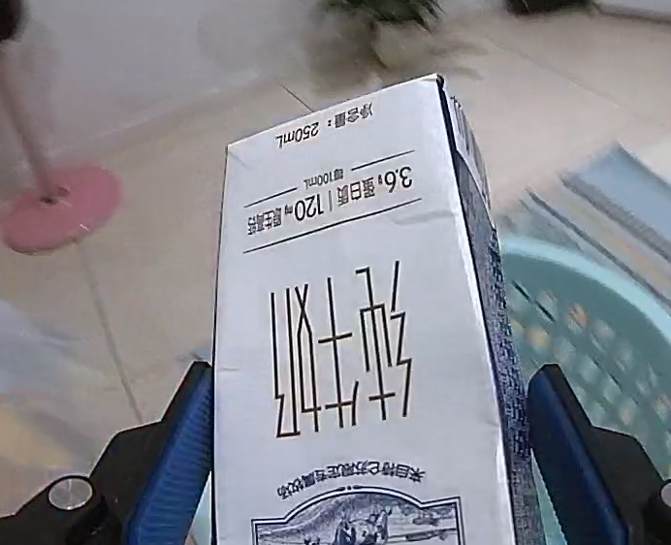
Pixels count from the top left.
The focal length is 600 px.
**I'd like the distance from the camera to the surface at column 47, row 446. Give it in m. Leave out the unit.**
0.212

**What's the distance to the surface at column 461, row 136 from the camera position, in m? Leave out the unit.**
0.110

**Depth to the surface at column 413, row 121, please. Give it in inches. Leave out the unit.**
4.3

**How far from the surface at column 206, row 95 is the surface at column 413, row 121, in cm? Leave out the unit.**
184.0

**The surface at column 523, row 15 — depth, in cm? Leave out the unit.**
214.2

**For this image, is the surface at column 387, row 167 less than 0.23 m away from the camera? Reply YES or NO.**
YES

